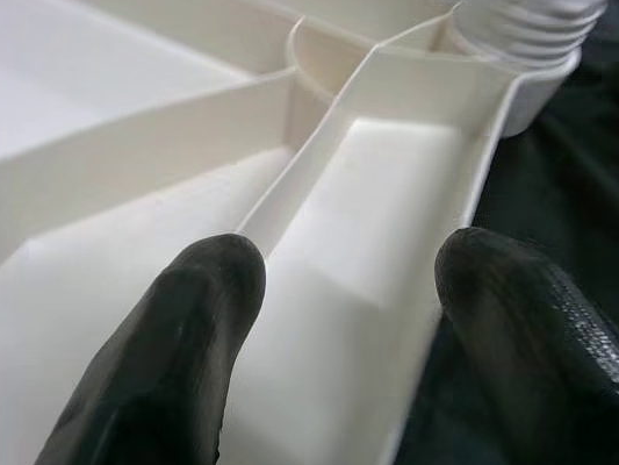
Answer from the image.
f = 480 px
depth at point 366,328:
5.7 inches
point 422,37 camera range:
7.8 inches
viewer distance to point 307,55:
8.3 inches
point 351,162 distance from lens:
7.5 inches
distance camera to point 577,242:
6.8 inches
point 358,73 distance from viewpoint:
7.3 inches
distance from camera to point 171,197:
6.9 inches
